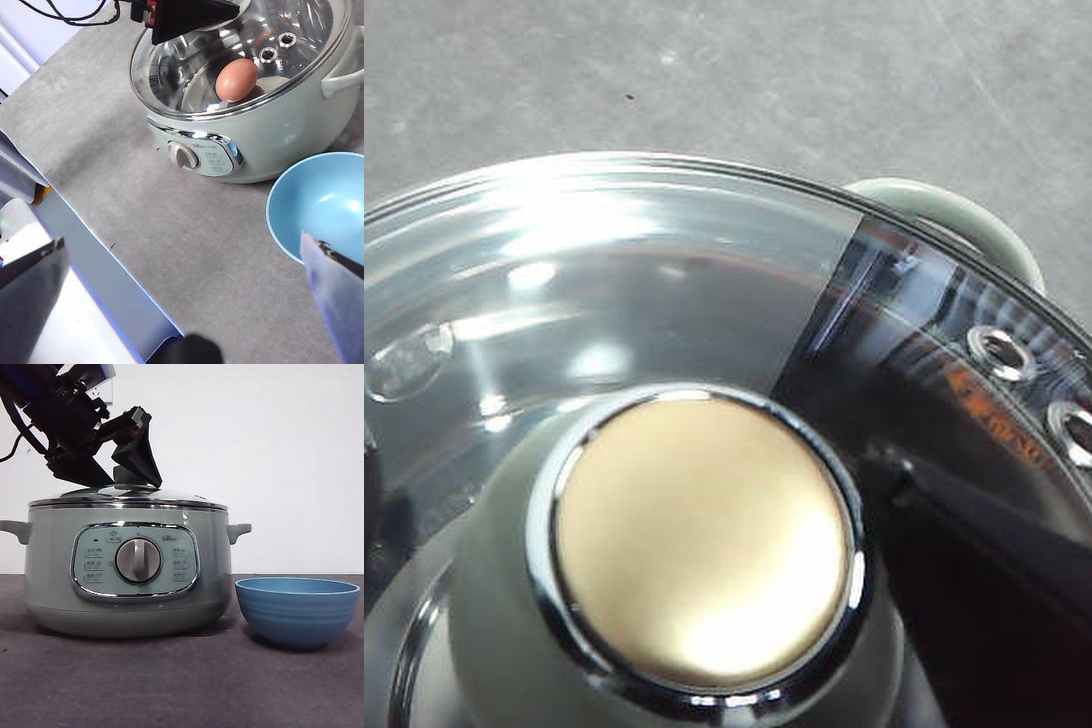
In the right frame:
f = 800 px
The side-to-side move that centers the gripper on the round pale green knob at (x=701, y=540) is 1.1 centimetres right.
